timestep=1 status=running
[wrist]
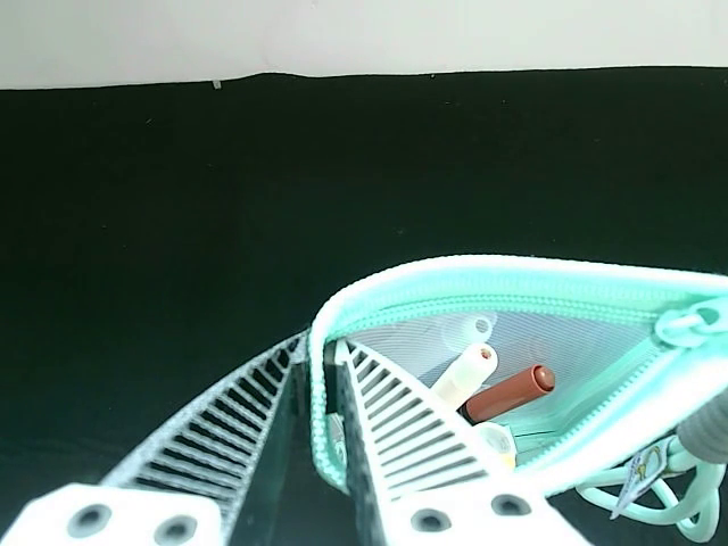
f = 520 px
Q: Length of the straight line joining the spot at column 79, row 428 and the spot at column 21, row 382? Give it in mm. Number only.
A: 41
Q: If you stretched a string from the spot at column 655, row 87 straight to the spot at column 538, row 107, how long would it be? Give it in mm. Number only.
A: 77
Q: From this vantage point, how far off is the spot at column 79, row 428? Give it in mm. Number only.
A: 276
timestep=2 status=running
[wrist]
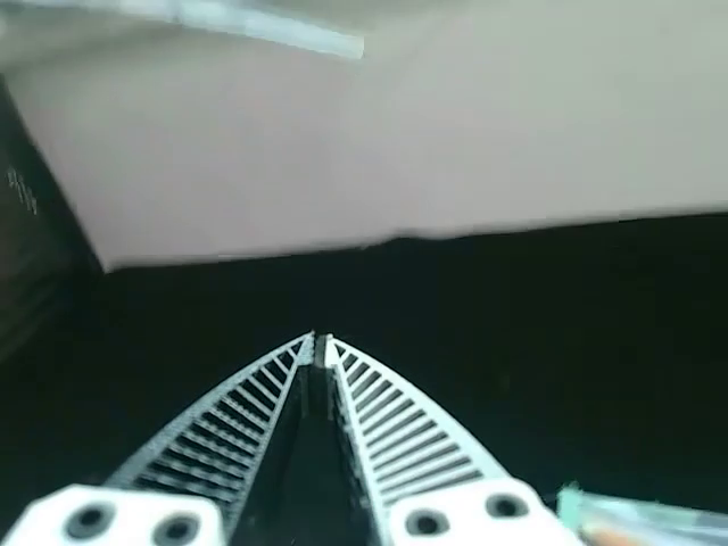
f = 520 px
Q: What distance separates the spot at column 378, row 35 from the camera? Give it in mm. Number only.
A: 419
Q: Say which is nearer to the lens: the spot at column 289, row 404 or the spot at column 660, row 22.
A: spot at column 289, row 404
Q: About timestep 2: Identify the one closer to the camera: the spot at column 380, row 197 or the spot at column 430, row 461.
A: spot at column 430, row 461
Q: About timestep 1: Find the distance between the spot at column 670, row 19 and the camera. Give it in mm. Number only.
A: 335
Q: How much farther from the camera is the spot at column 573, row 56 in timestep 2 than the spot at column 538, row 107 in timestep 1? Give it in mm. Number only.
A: 70
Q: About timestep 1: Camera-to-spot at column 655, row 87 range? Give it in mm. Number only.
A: 330
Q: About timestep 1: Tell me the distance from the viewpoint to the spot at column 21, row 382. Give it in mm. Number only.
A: 280
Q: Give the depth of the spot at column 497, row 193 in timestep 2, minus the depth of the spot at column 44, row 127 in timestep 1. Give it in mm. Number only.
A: 174
